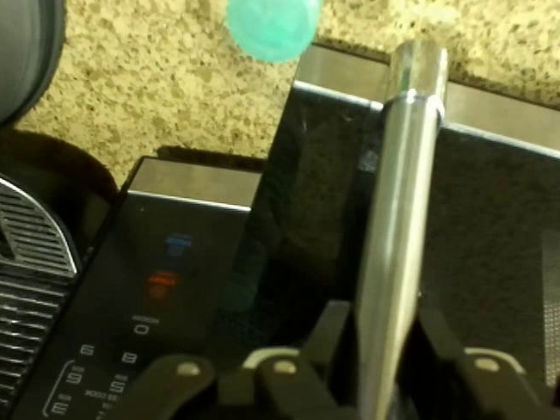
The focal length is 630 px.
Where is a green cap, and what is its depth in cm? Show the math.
Position in the image: (272, 17)
Opposite edges: (226, 16), (319, 16)
Size in the image = 319 - 226 = 93 px
Physical size ≈ 2.3 cm
Depth = focal length · physical size / size in the image = 630 · 2.3 / 93 = 15.6 cm
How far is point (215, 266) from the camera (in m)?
0.285
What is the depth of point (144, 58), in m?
0.312
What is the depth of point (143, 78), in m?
0.322
